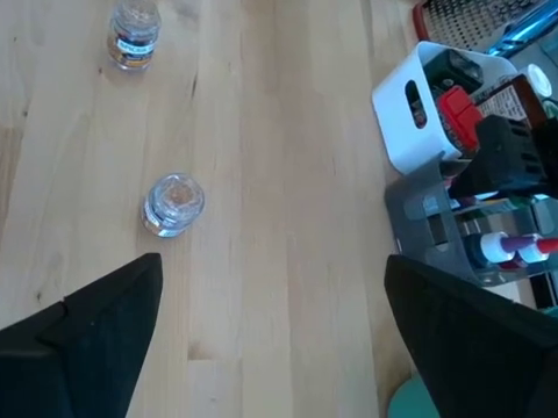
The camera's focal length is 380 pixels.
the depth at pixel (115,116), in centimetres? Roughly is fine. 32 centimetres.
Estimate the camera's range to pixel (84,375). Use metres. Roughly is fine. 0.06 metres.
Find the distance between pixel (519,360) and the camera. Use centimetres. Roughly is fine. 7 centimetres.
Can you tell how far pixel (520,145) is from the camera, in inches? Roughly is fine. 11 inches.
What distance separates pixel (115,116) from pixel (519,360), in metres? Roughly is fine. 0.33 metres.
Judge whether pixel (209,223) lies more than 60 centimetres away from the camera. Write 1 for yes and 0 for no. 0
